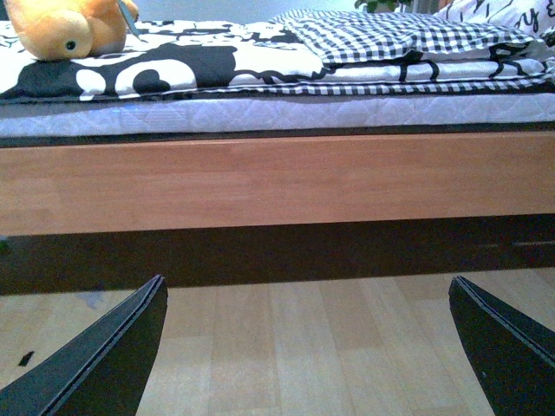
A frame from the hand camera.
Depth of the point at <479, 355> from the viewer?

3.4 inches.

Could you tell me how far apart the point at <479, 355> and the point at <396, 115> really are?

22.3 inches.

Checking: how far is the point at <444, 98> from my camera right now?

22.9 inches.

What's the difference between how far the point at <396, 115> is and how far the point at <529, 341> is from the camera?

20.5 inches.

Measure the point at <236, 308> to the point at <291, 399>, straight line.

9.4 inches.

